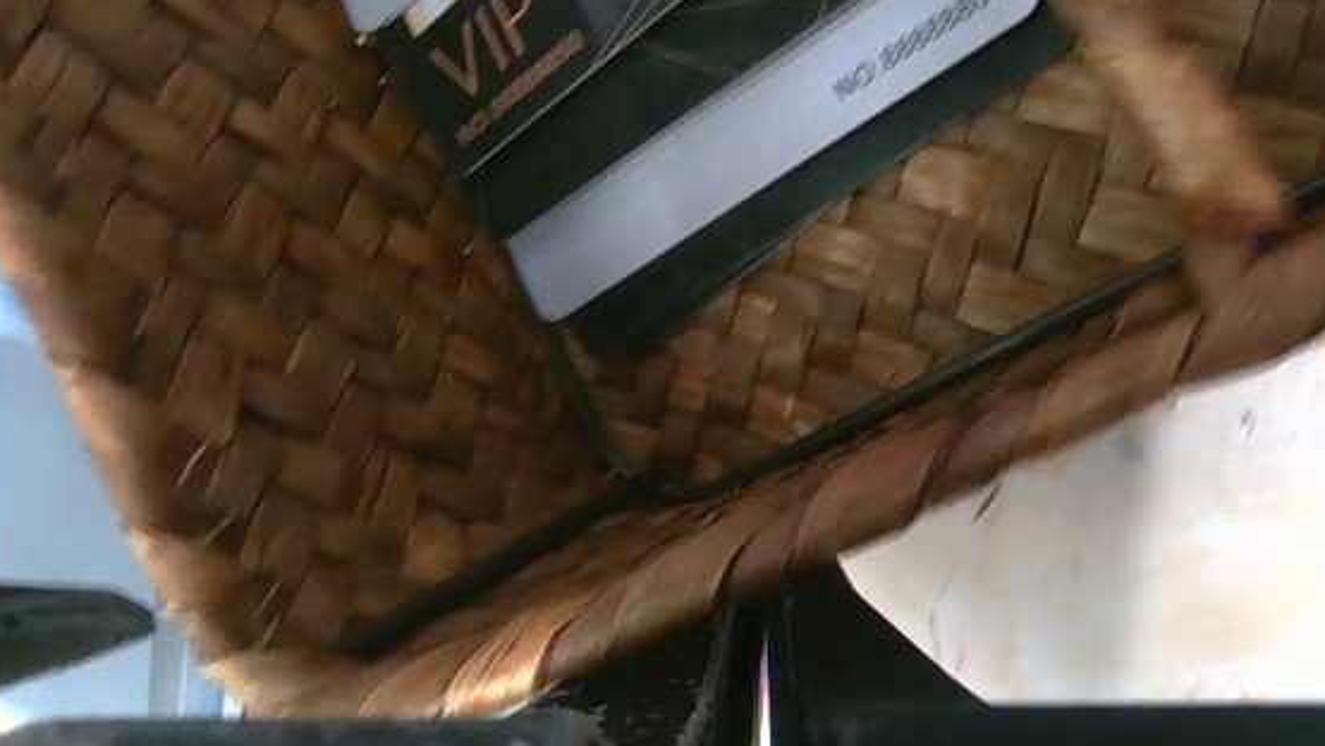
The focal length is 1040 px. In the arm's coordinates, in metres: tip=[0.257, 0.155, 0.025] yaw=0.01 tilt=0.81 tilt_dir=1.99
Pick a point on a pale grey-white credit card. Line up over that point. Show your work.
Pale grey-white credit card: pixel (893, 39)
Spot straight below the gripper: (772, 522)
Error right in the image ≈ 0.016 m
Error up in the image ≈ 0.067 m
Image right, in the arm's axes = (cos(yaw), sin(yaw)) = (cos(0.01), sin(0.01)) = (1.000, 0.010)
Image up, in the arm's axes = (-sin(yaw), cos(yaw)) = (-0.010, 1.000)
Move = error right × image right + error up × image up = 0.016 × (1.000, 0.010) + 0.067 × (-0.010, 1.000) = (0.015, 0.067) m
New position = tip + move = (0.257, 0.155) + (0.015, 0.067) = (0.272, 0.222) m
Length of the move = √(0.015² + 0.067²) = 0.069 m
Already lined up (within 0.02 m)? 0.069 ≥ 0.02, so no
